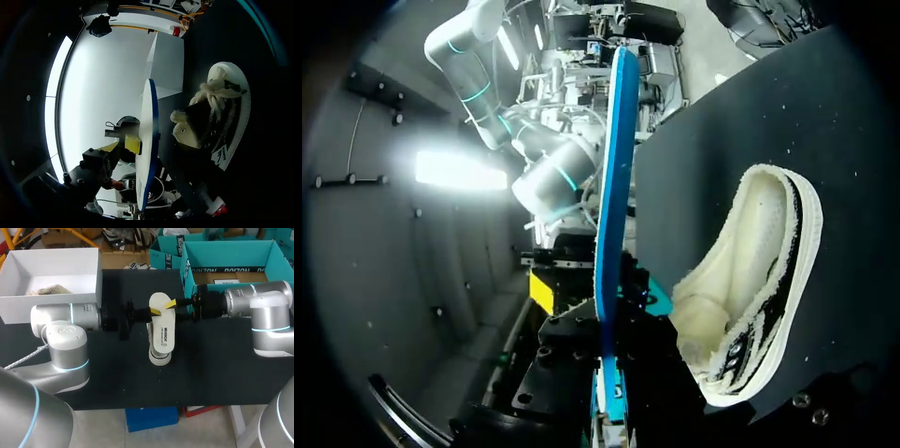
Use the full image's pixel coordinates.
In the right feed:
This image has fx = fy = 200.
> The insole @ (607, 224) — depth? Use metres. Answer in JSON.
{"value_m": 0.074}
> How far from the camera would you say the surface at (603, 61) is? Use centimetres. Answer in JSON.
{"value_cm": 163.3}
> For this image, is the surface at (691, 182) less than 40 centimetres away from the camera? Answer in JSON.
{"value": true}
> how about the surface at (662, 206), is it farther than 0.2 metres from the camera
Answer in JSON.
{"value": true}
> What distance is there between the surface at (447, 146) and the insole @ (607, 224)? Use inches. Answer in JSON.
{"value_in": 119.4}
